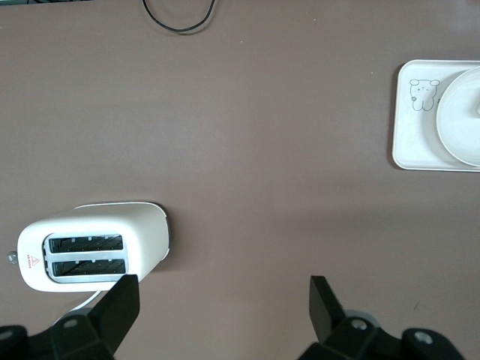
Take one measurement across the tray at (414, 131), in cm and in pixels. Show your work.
Actual size ~ 22.4 cm
Edges: (436, 60), (436, 169)
Size in the image = 169 - 60 = 109 px
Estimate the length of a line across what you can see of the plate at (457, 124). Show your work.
Actual size ~ 16.8 cm
Edges: (457, 76), (457, 159)
Size in the image = 159 - 76 = 83 px
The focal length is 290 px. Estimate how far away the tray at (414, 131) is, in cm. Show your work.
Distance from the camera = focal length * actual size / size in the image = 290 * 22.4 / 109 = 59.6 cm
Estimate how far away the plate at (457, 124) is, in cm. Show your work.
Distance from the camera = focal length * actual size / size in the image = 290 * 16.8 / 83 = 58.7 cm
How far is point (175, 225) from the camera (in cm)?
64.0
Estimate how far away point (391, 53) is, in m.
0.59
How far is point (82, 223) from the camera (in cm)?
49.4
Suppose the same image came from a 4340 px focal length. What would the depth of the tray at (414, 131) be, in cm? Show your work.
Distance from the camera = focal length * actual size / size in the image = 4340 * 22.4 / 109 = 891.9 cm
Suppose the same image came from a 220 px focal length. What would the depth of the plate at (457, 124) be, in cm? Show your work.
Distance from the camera = focal length * actual size / size in the image = 220 * 16.8 / 83 = 44.5 cm
